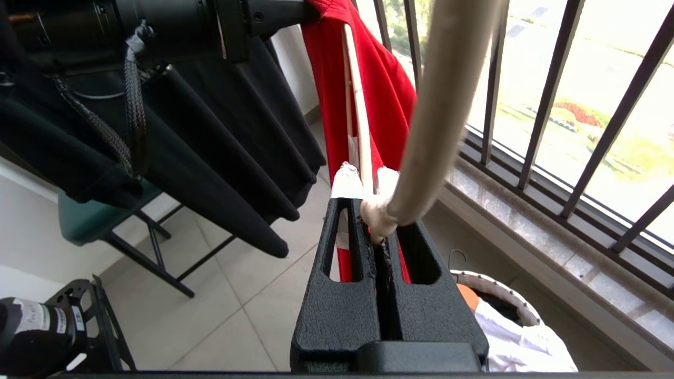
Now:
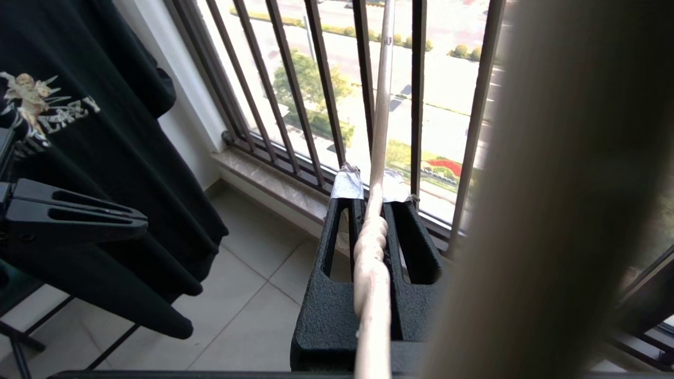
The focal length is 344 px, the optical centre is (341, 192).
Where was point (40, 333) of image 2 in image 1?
[168, 224]
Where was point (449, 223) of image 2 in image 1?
[571, 185]
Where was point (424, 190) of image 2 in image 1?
[546, 144]
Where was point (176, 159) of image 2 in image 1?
[280, 84]
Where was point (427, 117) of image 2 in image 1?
[575, 54]
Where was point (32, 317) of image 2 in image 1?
[163, 211]
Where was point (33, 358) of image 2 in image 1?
[163, 243]
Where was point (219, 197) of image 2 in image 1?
[317, 123]
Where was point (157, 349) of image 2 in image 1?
[254, 255]
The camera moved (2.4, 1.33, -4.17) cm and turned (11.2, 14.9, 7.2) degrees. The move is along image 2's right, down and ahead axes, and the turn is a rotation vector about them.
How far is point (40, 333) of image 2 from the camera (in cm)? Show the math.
Same point in image 1: (168, 224)
Lens distortion: small
With the camera's turn undone = (168, 224) rotated by (-11.2, -14.9, -7.2) degrees = (34, 342)
Shift in y = 342 - 333 = 9 px, too small to triangulate
Estimated depth ≈ 142.9 cm
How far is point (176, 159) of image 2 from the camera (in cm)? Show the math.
Same point in image 1: (280, 84)
Lens distortion: small
With the camera's turn undone = (280, 84) rotated by (-11.2, -14.9, -7.2) degrees = (176, 163)
Shift in y = 163 - 159 = 4 px, too small to triangulate
Estimated depth ≈ 78.2 cm
